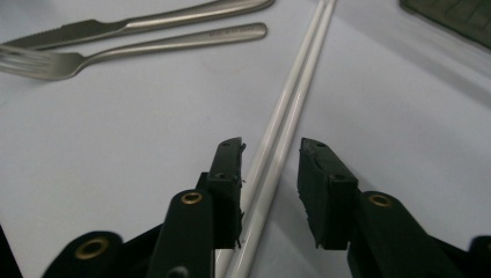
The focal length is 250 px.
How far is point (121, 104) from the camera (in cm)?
16.1
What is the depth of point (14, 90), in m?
0.180
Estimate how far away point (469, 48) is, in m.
0.142
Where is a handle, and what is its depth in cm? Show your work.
Position in the image: (249, 31)
Endpoints: (88, 57), (267, 29)
Apparent span = sqrt((267 - 88)^2 + (57 - 29)^2) = 181 px
True span: about 12.6 cm
Depth = focal length * true span / apparent span = 250 * 12.6 / 181 = 17.4 cm
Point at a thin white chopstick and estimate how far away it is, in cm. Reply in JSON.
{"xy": [264, 199], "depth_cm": 12.6}
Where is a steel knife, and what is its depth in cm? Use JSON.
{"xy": [86, 31], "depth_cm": 18.8}
